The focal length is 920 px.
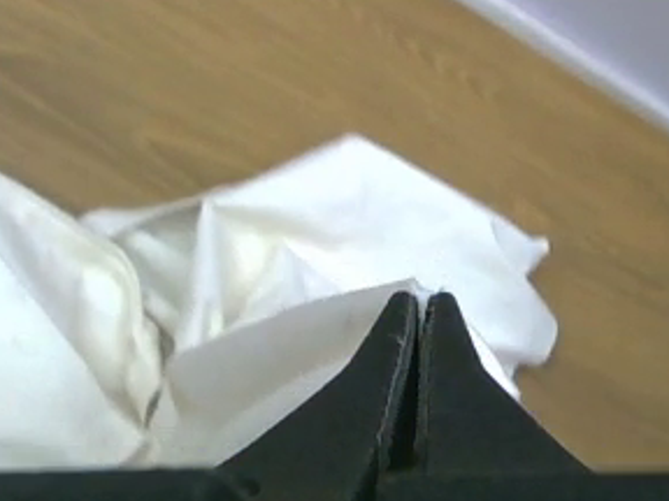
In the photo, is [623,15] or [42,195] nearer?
[42,195]

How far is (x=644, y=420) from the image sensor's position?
61.8cm

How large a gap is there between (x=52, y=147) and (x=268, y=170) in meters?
0.132

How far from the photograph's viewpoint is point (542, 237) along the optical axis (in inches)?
25.41

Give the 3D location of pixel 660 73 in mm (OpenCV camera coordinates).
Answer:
(259, -141, 693)

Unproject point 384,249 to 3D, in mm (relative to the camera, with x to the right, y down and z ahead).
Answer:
(32, -1, 569)

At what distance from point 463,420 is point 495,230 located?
1.578 feet

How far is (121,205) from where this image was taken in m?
0.580

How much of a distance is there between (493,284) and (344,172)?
0.386ft

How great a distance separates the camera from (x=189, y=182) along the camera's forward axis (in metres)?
0.595

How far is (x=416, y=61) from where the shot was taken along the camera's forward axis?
667 mm

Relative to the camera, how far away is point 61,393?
19.30 inches

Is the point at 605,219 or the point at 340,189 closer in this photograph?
the point at 340,189

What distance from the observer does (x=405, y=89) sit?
0.658 metres

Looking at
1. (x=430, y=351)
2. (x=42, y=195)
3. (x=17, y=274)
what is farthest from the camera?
(x=42, y=195)

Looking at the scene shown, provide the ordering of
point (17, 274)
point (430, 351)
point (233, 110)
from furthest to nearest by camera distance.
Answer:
point (233, 110) → point (17, 274) → point (430, 351)

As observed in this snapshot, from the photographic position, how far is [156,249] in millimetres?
560

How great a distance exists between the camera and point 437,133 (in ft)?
2.138

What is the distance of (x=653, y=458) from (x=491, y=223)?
0.675ft

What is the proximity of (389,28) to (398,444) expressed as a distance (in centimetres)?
60.8

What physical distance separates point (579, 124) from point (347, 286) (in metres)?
0.248

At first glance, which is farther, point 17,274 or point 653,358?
point 653,358

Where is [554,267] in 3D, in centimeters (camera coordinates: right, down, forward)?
(15.7, 1.2, 63.9)
